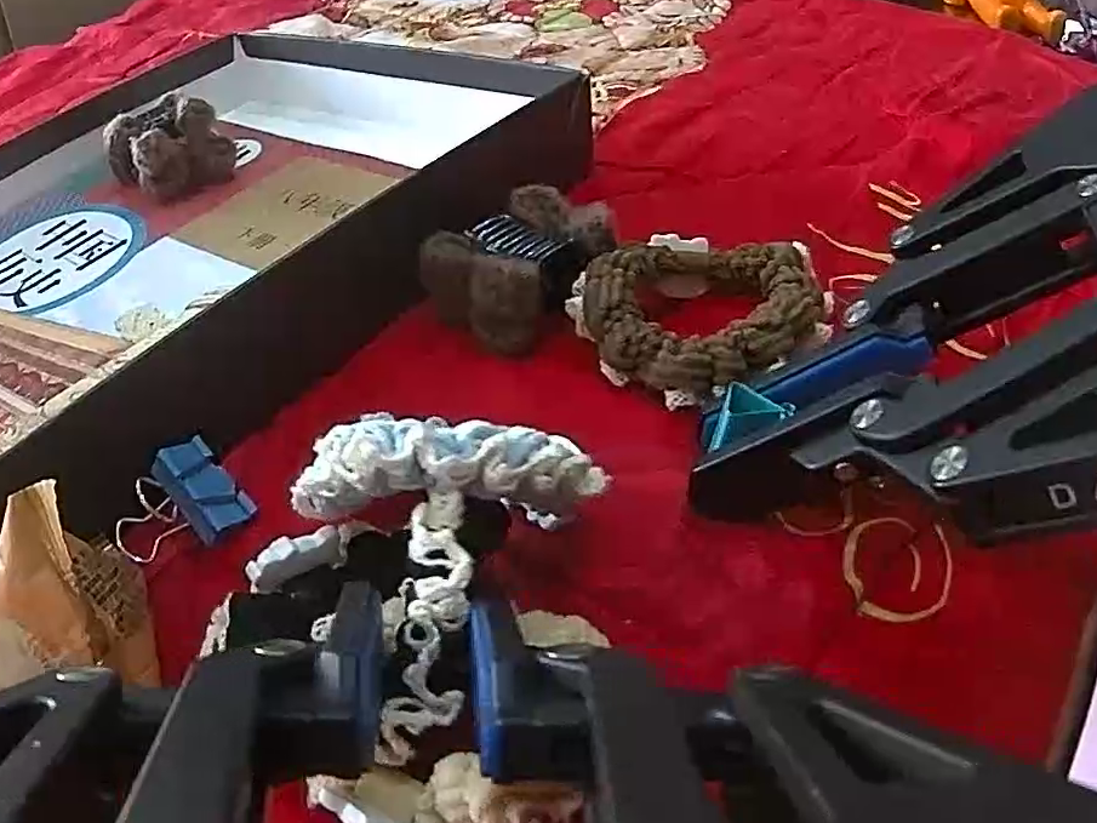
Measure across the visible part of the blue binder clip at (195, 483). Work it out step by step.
Real size ≈ 2.8 cm
Edges: (166, 446), (234, 531)
Size in the image = √((234 - 166)² + (531 - 446)²) = 109 px
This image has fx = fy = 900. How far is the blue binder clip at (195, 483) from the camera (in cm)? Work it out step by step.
Depth = focal length · real size / size in the image = 900 · 2.8 / 109 = 23.1 cm
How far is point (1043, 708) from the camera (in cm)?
14.6
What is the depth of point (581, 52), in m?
0.454
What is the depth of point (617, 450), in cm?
22.4
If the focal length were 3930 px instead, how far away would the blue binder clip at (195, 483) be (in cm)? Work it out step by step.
Depth = focal length · real size / size in the image = 3930 · 2.8 / 109 = 101.0 cm
